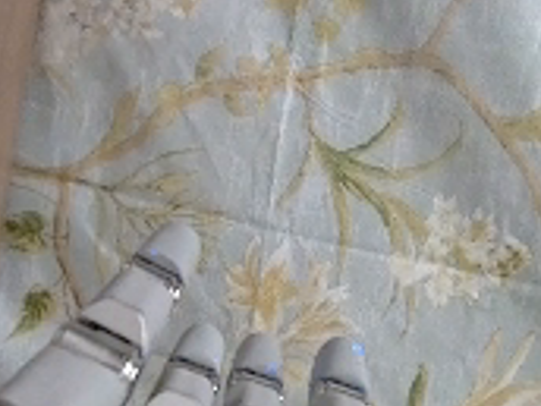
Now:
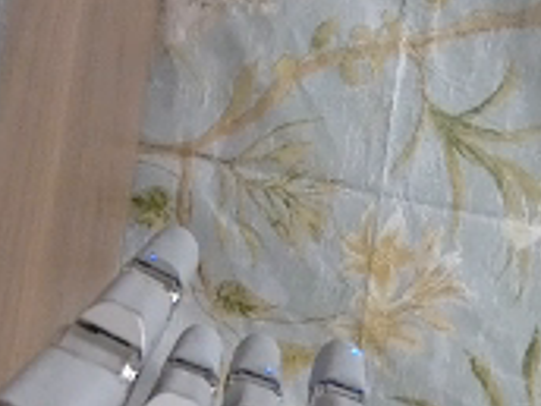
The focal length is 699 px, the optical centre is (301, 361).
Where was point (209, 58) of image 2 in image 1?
[89, 81]
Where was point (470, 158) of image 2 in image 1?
[357, 195]
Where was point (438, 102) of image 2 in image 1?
[325, 137]
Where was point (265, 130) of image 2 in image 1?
[147, 158]
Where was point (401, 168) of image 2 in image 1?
[287, 201]
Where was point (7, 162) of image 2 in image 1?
out of view
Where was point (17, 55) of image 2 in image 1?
out of view
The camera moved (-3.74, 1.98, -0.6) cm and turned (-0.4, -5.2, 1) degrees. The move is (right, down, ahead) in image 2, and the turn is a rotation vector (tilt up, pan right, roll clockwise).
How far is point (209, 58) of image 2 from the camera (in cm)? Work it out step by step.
Same point in image 1: (89, 81)
Lens distortion: small, but non-square pixels can throw off triangulation
Depth ≈ 47.9 cm
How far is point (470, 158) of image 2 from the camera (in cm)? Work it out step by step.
Same point in image 1: (357, 195)
Lens distortion: small, but non-square pixels can throw off triangulation
Depth ≈ 49.7 cm
